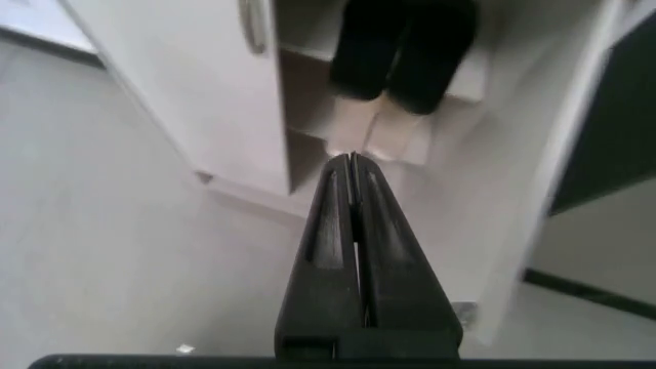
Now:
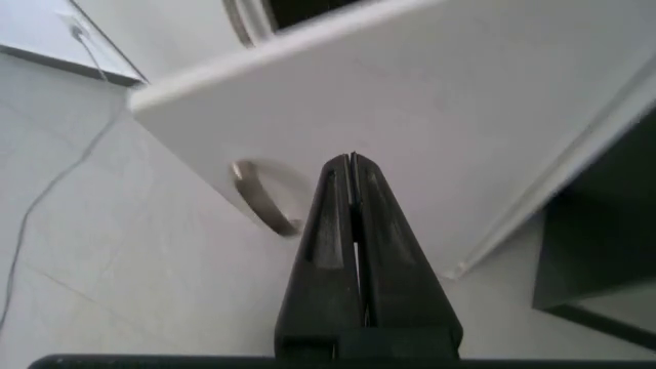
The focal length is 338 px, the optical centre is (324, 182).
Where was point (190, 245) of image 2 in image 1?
[118, 221]
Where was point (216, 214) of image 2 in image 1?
[147, 188]
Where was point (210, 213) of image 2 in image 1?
[140, 187]
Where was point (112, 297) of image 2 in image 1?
[22, 282]
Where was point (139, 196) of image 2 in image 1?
[48, 170]
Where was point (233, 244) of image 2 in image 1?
[168, 218]
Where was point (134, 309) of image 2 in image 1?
[55, 291]
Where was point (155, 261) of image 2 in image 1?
[77, 240]
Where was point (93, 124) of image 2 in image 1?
out of view
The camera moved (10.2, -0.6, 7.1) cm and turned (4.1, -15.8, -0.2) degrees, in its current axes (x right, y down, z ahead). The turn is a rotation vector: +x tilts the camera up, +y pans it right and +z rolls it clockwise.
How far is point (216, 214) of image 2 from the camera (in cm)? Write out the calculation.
Same point in image 1: (147, 188)
Lens distortion: small
Corrected for the turn = (147, 188) rotated by (-4.1, 15.8, 0.2) degrees = (253, 210)
Disparity in x = 253 - 216 = 37 px
Pixels from centre = 253 - 324 = -71 px
Depth = (focal length × move right - pixels from centre × move ahead) / disparity = (338 × 10.2 - (-71) × 7.1) / 37 = (3447.6 - (-504.1)) / 37 = 3951.7 / 37 = 106.8 cm
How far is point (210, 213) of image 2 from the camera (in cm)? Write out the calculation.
Same point in image 1: (140, 187)
Lens distortion: small
Corrected for the turn = (140, 187) rotated by (-4.1, 15.8, 0.2) degrees = (247, 209)
Disparity in x = 247 - 210 = 37 px
Pixels from centre = 247 - 324 = -77 px
Depth = (focal length × move right - pixels from centre × move ahead) / disparity = (338 × 10.2 - (-77) × 7.1) / 37 = (3447.6 - (-546.7)) / 37 = 3994.3 / 37 = 108.0 cm
